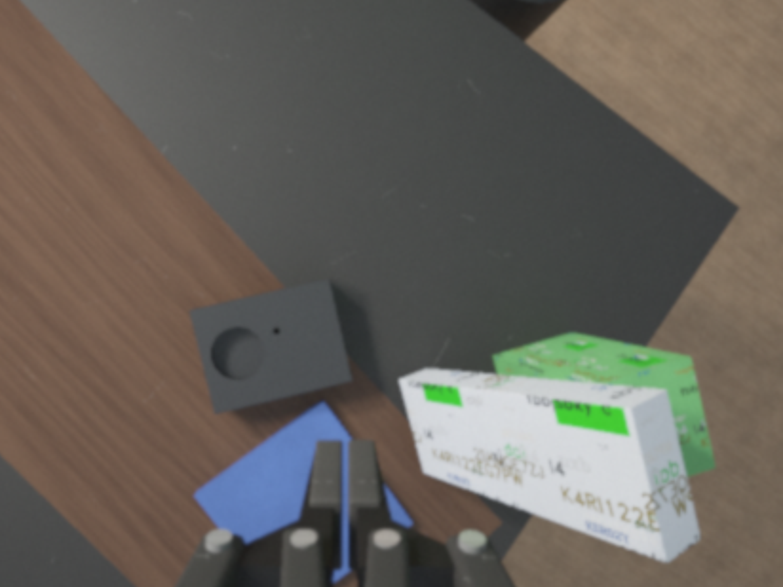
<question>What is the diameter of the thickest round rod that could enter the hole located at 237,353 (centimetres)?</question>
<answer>3.4 centimetres.</answer>
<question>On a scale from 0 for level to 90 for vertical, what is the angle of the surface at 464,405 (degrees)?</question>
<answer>69°.</answer>
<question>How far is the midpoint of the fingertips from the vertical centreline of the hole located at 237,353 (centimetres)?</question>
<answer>4.5 centimetres.</answer>
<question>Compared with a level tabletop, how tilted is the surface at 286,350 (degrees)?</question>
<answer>0°.</answer>
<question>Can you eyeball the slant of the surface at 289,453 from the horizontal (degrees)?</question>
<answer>0°.</answer>
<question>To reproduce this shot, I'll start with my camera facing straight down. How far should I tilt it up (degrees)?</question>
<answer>10°.</answer>
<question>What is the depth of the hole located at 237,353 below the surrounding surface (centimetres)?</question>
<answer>1.0 centimetres.</answer>
